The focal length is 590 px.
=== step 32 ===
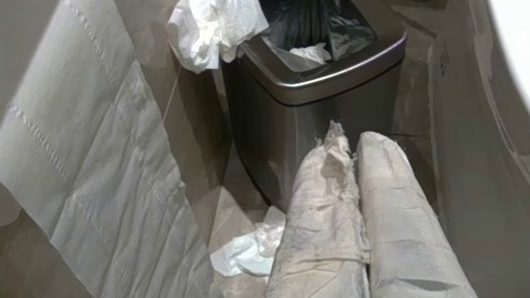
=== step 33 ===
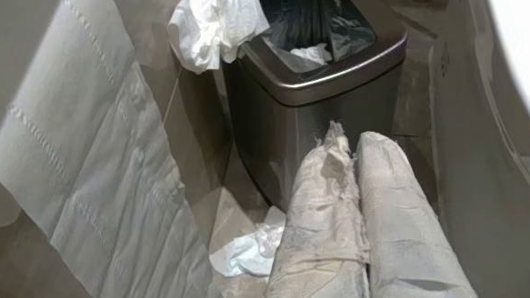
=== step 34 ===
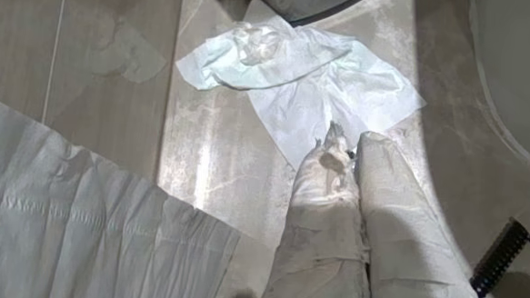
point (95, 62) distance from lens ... 46.8 cm.
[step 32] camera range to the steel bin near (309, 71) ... 63.6 cm.
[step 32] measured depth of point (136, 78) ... 28.5 cm.
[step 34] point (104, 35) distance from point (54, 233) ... 30.9 cm.
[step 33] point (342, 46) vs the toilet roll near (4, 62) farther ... Point (342, 46).
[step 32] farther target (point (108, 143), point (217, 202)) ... Point (217, 202).
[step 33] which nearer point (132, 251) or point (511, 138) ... Point (132, 251).
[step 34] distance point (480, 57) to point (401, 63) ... 8.9 cm.
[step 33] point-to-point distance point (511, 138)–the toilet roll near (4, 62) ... 38.3 cm.
